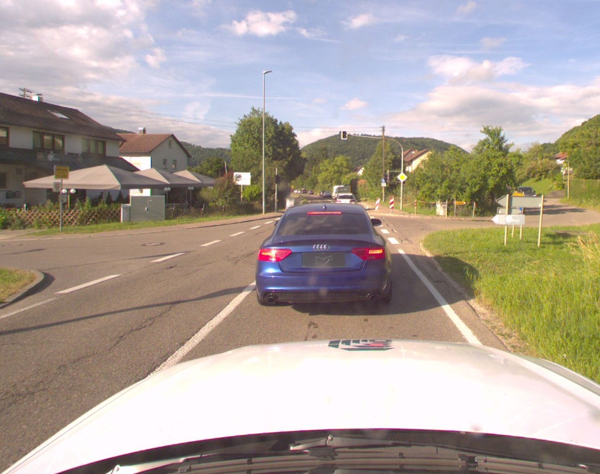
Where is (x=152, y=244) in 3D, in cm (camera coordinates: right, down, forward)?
(-497, 16, 1458)

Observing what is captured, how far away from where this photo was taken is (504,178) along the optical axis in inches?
1008

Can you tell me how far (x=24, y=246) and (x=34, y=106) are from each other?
91.2 ft

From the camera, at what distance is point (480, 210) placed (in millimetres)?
25880

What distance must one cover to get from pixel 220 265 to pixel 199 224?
13.6 m

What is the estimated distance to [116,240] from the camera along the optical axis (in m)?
16.8

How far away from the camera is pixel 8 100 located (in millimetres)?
36053

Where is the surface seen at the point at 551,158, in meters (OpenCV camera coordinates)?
(50.65, -15.27, 70.72)

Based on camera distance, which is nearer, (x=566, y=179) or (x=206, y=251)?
(x=206, y=251)

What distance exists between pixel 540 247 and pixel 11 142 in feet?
119

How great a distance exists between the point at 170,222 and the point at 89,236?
4202 mm

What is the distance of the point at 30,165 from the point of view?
3163cm

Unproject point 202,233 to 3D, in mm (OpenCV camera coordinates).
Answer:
(-4054, -226, 17859)

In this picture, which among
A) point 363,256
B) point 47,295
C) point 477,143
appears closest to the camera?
point 363,256

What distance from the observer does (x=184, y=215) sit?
93.1 ft

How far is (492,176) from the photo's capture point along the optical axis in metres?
25.0

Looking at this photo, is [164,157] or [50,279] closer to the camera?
[50,279]

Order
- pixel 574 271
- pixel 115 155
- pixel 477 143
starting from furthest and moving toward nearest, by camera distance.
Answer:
pixel 115 155
pixel 477 143
pixel 574 271

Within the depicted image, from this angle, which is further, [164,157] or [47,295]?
[164,157]

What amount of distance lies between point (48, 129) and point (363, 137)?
25.8 meters

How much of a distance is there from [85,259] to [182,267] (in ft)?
13.9

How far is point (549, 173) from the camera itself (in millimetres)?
53951

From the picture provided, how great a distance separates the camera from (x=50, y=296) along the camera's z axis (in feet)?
23.4
